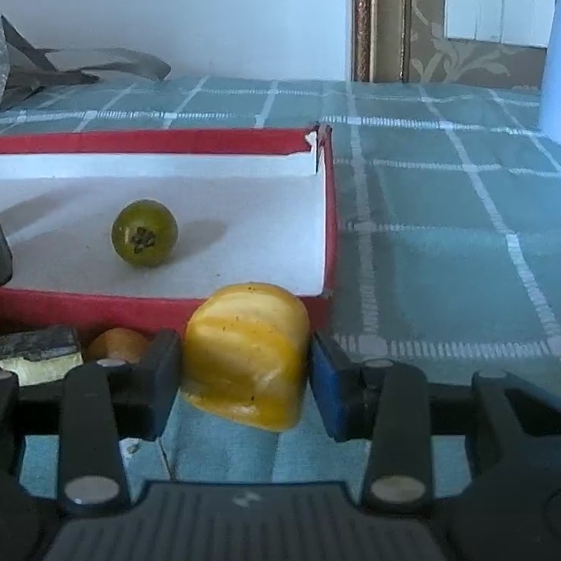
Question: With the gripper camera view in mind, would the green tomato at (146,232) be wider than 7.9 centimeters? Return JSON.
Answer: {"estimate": false}

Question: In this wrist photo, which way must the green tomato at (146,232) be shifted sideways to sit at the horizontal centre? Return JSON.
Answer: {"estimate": "right"}

